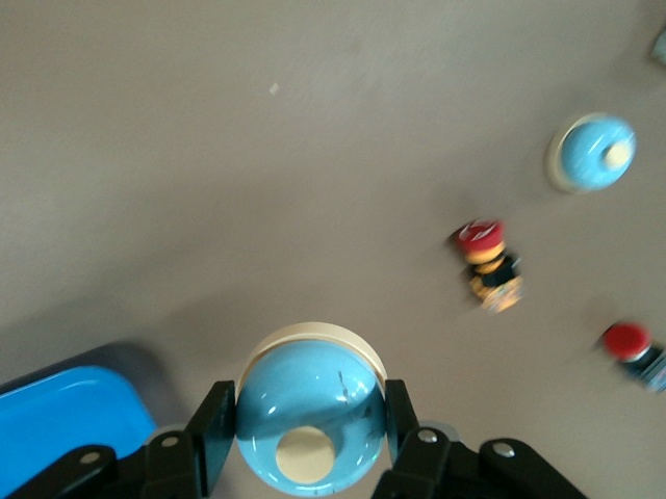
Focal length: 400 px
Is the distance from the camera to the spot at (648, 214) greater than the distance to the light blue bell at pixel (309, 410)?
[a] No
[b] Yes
b
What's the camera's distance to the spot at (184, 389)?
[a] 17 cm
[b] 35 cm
b
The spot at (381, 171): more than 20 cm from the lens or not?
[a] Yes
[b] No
a
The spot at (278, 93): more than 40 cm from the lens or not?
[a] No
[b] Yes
a
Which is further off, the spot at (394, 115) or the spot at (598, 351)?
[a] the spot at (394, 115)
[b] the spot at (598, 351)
b
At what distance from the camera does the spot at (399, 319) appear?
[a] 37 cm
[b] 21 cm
a
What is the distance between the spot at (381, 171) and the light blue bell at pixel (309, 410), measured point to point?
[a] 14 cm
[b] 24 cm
b
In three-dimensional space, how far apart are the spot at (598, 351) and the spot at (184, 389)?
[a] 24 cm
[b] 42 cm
b
